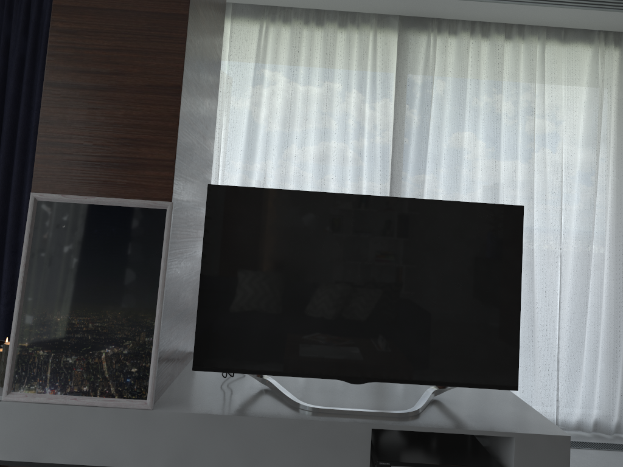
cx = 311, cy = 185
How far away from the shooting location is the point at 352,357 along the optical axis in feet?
6.65

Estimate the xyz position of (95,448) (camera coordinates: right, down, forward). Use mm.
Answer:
(-716, 871, 1780)

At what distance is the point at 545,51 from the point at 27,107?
11.0 ft

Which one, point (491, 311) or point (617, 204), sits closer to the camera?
point (491, 311)

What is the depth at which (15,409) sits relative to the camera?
178 centimetres

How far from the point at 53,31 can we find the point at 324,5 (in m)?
1.83

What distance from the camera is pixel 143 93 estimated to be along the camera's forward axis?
1942 mm

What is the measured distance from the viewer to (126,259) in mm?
1874

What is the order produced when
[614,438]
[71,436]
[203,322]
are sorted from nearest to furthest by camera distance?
[71,436] < [203,322] < [614,438]

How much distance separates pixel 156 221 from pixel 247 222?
34cm

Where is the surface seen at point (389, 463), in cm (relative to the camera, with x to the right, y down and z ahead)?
(26, 93, 180)

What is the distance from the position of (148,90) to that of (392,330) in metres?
1.27

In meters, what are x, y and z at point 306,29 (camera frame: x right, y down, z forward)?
(-0.03, -1.03, 3.56)

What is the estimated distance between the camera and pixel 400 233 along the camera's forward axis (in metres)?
2.07

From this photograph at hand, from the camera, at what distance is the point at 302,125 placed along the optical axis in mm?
3476

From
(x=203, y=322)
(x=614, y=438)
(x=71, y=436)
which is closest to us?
(x=71, y=436)

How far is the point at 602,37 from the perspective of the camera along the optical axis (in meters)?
3.53

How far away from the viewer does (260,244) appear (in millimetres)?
2054

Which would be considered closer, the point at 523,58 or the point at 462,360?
the point at 462,360

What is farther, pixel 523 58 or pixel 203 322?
pixel 523 58

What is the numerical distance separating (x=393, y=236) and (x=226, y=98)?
182 cm

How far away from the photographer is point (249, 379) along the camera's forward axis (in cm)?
225

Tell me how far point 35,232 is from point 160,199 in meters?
0.44
